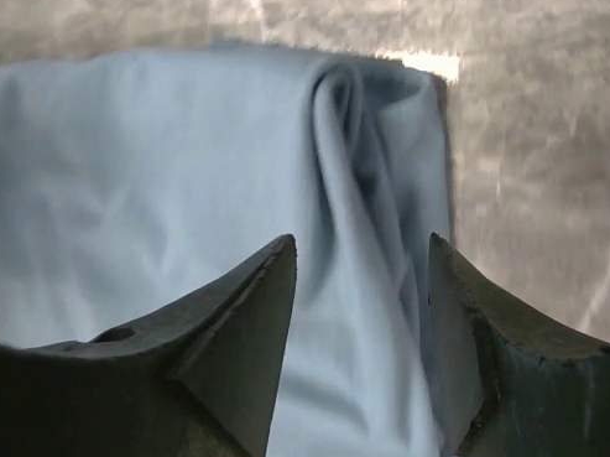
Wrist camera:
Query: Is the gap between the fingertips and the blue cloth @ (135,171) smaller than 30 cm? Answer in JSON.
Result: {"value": true}
